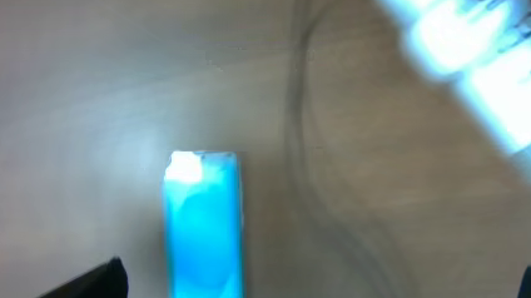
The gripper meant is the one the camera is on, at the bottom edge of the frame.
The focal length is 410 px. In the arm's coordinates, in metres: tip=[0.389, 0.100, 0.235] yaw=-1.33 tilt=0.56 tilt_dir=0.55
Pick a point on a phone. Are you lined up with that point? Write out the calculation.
Phone: pixel (203, 173)
Spot straight below the gripper: (380, 209)
Offset right in the image: about -0.154 m
Offset up in the image: about 0.028 m
Image right, in the arm's axes = (cos(yaw), sin(yaw)) = (cos(-1.33), sin(-1.33)) = (0.238, -0.971)
Image up, in the arm's axes = (-sin(yaw), cos(yaw)) = (0.971, 0.238)
Move = offset right * image right + offset up * image up = -0.154 * (0.238, -0.971) + 0.028 * (0.971, 0.238) = (-0.009, 0.156) m
Goal = tip + move = (0.389, 0.100) + (-0.009, 0.156) = (0.380, 0.256) m
Distance to move = sqrt((-0.009)^2 + 0.156^2) = 0.156 m
Lined up (within 0.02 m)? 0.156 >= 0.02, so no
